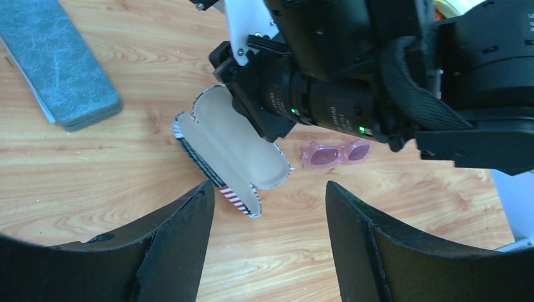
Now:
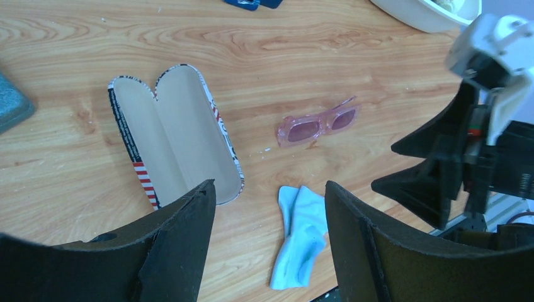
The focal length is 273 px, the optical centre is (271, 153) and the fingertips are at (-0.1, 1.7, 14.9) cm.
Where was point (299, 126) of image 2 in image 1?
[320, 152]
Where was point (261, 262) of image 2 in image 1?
[278, 266]
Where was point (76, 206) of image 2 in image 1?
[136, 188]
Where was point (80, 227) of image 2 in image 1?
[136, 206]
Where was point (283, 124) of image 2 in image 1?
[308, 148]
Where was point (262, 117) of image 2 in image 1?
[290, 141]
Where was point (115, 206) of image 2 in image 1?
[165, 194]
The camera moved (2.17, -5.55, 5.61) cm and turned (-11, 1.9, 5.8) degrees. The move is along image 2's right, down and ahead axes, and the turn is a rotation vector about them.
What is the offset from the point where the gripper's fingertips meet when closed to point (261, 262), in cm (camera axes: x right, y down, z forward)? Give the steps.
In image 1: (278, 266)
Lens distortion: small
Without the rotation = (278, 266) rotated by (11, -1.9, -5.8) degrees = (277, 208)
Parallax in y = 208 - 262 = -54 px
Pixels from centre = 208 - 153 = 55 px
Depth = (focal length × move down - pixels from centre × move ahead) / parallax = (273 × (-5.55) - 55 × 5.61) / (-54) = (-1515.15 - 308.55) / (-54) = -1823.7 / (-54) = 33.8 cm
Right of the camera ≈ -1.4 cm
Down from the camera ≈ 13.5 cm
From the fingertips = (right, down, depth) - fingertips = (-1.4, 13.5, 33.8) - (-0.1, 1.7, 14.9) = (-1.3, 11.8, 18.9) cm
Is that point where the fingertips would close? no
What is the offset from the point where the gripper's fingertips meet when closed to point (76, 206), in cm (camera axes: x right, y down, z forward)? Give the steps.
In image 1: (136, 188)
Lens distortion: small
Without the rotation = (136, 188) rotated by (11, -1.9, -5.8) degrees = (128, 150)
Parallax in y = 150 - 206 = -56 px
Pixels from centre = 150 - 153 = -3 px
Depth = (focal length × move down - pixels from centre × move ahead) / parallax = (273 × (-5.55) - (-3) × 5.61) / (-56) = (-1515.15 - (-16.83)) / (-56) = -1498.32 / (-56) = 26.8 cm
Right of the camera ≈ -19.4 cm
Down from the camera ≈ 5.2 cm
From the fingertips = (right, down, depth) - fingertips = (-19.4, 5.2, 26.8) - (-0.1, 1.7, 14.9) = (-19.3, 3.5, 11.9) cm
Is that point where the fingertips would close? no
